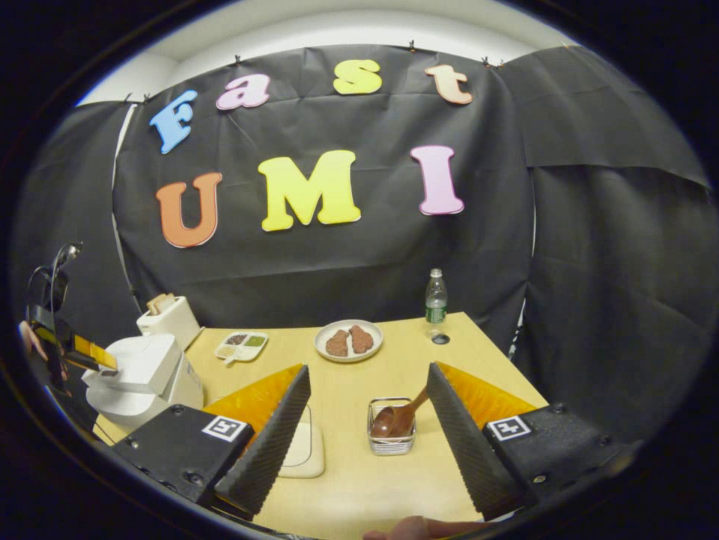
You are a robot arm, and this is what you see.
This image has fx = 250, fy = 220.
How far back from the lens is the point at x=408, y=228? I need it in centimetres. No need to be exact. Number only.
84
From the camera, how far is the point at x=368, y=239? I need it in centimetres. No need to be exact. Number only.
85
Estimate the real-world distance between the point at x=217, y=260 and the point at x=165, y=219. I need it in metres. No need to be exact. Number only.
0.31
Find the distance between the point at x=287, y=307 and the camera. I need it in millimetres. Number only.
872
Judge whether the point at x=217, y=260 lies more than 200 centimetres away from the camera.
no
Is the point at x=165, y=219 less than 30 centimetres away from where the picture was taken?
no
